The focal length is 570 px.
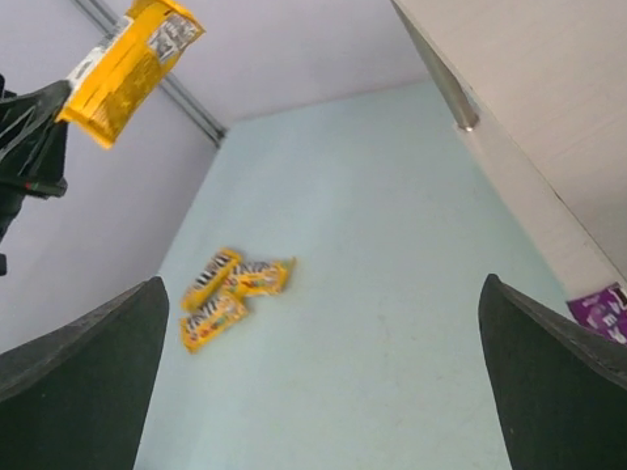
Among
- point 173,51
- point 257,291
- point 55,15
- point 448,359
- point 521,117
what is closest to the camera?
point 521,117

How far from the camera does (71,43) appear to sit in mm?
1008

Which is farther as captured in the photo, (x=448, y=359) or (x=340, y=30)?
(x=340, y=30)

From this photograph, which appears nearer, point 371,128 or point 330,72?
point 371,128

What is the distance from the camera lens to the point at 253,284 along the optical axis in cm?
85.7

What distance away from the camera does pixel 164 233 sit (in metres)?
1.16

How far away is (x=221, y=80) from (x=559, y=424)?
1.09 metres

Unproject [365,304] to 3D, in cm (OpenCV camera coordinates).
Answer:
(6.9, 9.0, 73.6)

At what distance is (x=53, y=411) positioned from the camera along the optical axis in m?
0.09

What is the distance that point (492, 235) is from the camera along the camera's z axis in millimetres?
688

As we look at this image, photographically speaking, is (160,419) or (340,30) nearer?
(160,419)

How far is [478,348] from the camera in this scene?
0.62 metres

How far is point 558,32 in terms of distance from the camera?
1.036ft

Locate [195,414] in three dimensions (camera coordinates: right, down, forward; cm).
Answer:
(-16.5, 25.1, 79.7)

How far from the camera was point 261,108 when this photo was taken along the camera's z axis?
3.743 feet

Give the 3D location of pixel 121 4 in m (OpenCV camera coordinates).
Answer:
(-0.348, -0.417, 1.019)

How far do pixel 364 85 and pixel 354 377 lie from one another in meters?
0.54

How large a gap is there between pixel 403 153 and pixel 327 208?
0.14m

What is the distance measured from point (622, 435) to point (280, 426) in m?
0.67

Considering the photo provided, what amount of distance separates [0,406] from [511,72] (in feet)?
1.02

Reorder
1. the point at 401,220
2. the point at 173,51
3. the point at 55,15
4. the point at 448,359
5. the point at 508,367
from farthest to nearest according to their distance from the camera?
the point at 55,15 > the point at 401,220 > the point at 448,359 > the point at 173,51 > the point at 508,367

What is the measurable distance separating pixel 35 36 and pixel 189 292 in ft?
1.67

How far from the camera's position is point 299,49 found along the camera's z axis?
97.3cm
